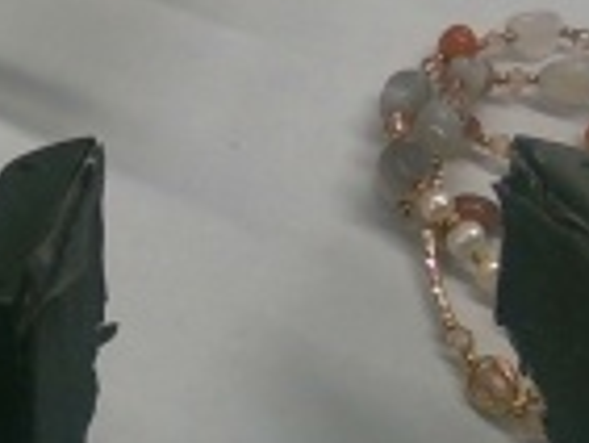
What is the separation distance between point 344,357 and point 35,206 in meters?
0.069

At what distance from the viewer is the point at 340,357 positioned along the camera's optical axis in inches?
5.52

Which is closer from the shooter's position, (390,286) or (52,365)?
(52,365)

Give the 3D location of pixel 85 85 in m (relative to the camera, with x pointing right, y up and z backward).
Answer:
(-0.039, 0.025, -0.165)

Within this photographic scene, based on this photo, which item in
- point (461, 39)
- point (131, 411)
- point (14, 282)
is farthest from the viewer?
point (461, 39)

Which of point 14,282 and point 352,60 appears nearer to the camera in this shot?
point 14,282

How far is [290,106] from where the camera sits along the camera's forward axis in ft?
0.537

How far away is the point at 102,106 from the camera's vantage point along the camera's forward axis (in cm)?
16.2

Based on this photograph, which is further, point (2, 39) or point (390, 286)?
point (2, 39)

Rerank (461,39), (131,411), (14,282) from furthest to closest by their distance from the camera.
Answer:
(461,39)
(131,411)
(14,282)

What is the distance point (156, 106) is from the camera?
0.163 m

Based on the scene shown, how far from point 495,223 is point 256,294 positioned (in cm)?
4.0

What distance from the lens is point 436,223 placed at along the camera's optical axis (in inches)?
5.76

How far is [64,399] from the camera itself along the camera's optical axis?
79mm

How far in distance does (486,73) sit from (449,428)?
0.204 feet

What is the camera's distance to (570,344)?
0.086m

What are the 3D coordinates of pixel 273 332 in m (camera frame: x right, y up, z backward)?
(-0.004, -0.017, -0.142)

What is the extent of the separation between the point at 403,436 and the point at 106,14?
9.7 centimetres

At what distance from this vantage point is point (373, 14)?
0.578 feet

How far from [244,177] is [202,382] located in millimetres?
37

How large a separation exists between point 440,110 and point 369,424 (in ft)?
0.170

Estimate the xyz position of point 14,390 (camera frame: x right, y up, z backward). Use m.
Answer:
(-0.022, -0.013, -0.070)

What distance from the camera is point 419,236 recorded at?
149 mm
